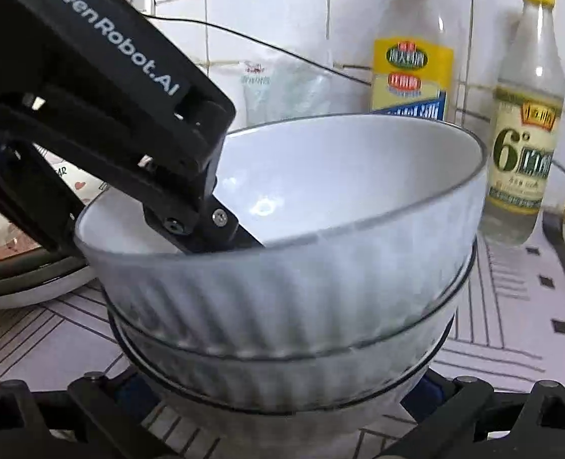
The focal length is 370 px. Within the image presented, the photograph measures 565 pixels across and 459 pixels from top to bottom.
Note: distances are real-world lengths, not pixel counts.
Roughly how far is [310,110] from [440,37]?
0.143 metres

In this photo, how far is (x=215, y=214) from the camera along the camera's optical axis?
0.100 metres

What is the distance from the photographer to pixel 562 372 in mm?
158

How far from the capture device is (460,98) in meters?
0.334

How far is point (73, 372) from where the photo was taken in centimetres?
15.9

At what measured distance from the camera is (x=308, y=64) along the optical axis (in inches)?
13.60

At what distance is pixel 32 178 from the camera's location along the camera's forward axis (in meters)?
0.114

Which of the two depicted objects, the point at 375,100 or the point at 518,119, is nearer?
the point at 518,119

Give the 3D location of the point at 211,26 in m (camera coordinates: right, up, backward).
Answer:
(-0.080, 0.240, -0.389)

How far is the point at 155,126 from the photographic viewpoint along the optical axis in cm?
6.8

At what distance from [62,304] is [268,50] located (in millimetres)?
324

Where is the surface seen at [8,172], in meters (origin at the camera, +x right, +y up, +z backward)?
(-0.093, 0.023, -0.103)

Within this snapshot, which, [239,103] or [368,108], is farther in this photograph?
[239,103]

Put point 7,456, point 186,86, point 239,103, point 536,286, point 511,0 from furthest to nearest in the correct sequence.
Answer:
1. point 239,103
2. point 511,0
3. point 536,286
4. point 186,86
5. point 7,456

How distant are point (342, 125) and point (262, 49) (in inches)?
11.78

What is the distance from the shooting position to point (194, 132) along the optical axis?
0.073 m

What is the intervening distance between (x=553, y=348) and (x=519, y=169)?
151 mm

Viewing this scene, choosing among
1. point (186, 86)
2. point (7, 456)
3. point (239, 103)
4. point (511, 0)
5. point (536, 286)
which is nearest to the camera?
point (7, 456)

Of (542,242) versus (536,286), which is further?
(542,242)

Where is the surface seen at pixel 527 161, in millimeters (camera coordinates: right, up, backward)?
(199, 61, -255)

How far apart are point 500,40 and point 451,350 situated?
0.994 feet

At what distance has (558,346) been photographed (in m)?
0.177

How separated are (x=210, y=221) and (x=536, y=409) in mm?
93
